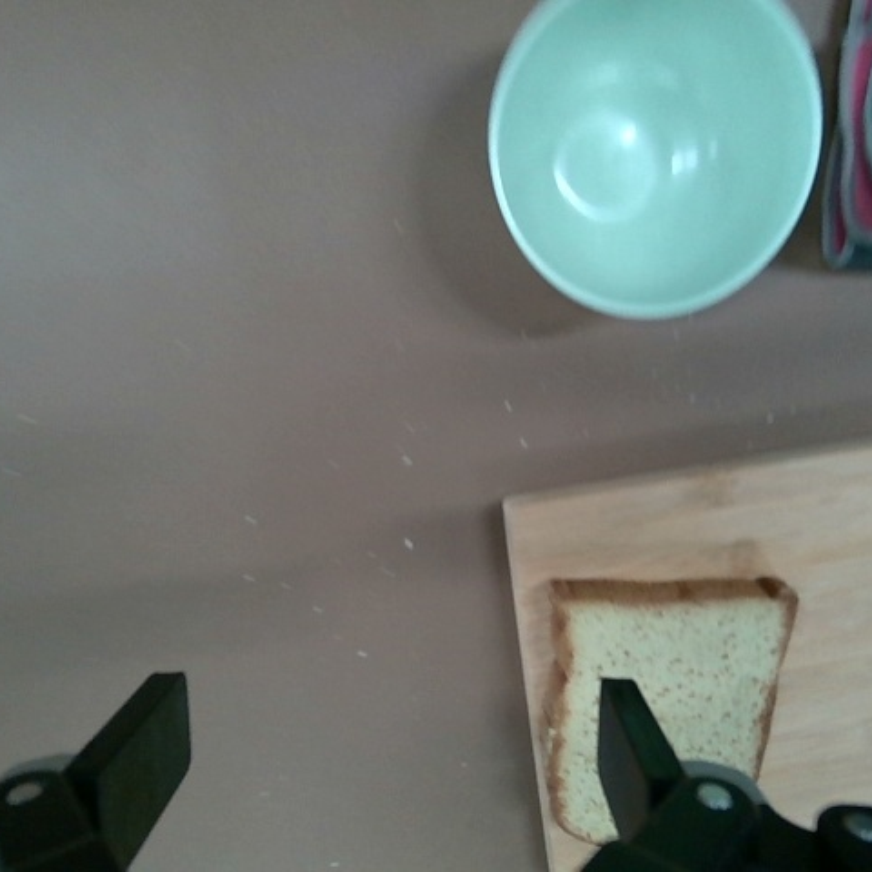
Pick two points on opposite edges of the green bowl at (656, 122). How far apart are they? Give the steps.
Real span ≈ 11.7 cm
Edge pixels: (491, 158), (816, 158)
Span in pixels = 816 − 491 = 325 px
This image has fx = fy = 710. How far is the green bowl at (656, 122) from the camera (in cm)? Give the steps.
Depth = focal length × real span ÷ span in pixels = 710 × 11.7 ÷ 325 = 25.6 cm
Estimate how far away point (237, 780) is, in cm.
36.3
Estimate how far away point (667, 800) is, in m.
0.10
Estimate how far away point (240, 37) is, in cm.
27.9
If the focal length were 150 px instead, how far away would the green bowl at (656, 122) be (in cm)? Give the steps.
Depth = focal length × real span ÷ span in pixels = 150 × 11.7 ÷ 325 = 5.4 cm
